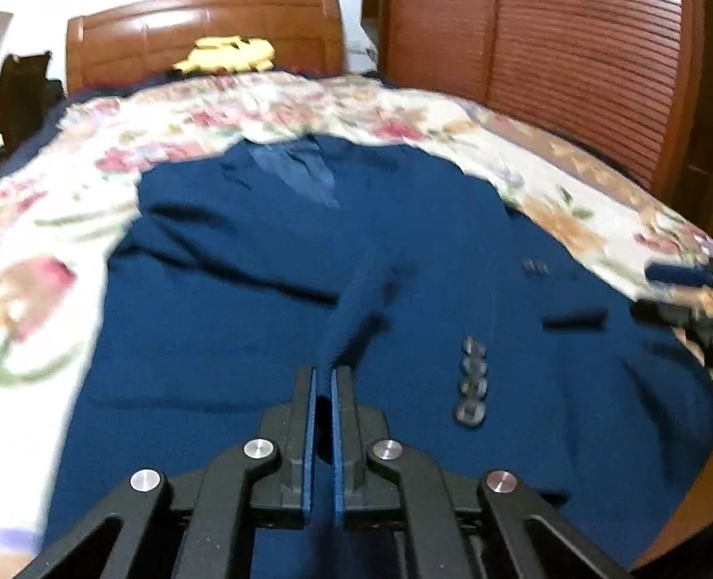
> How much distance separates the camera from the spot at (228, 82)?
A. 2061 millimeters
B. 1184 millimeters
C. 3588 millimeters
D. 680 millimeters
B
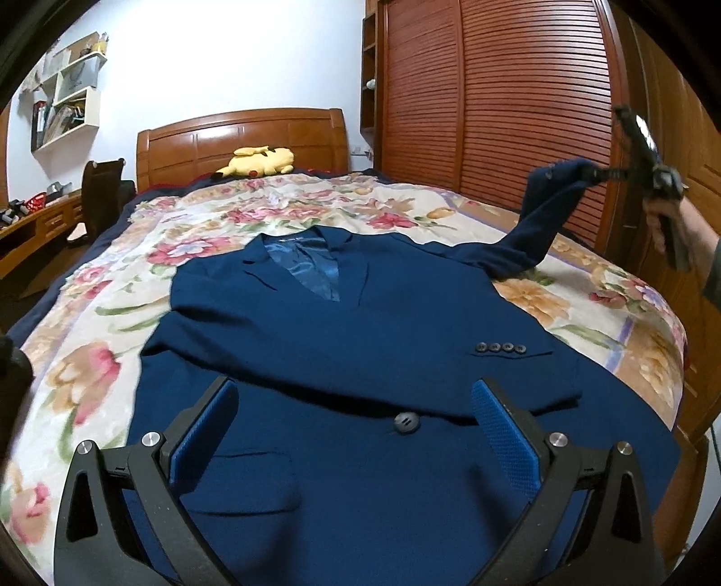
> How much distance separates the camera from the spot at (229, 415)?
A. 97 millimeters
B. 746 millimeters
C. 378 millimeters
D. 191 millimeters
A
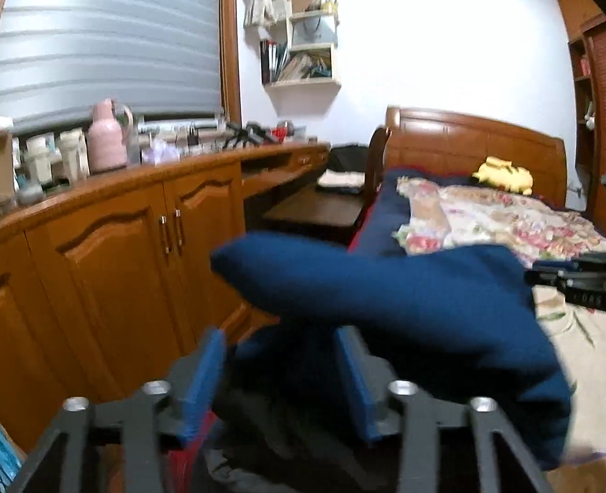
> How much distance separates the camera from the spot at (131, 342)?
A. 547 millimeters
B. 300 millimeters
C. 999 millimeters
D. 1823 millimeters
A
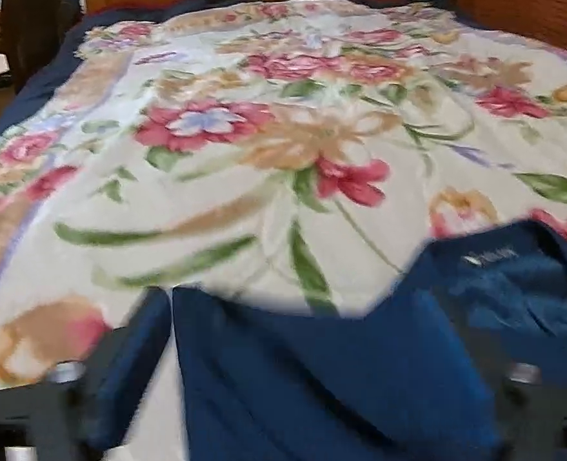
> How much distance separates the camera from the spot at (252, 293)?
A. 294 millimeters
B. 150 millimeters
A
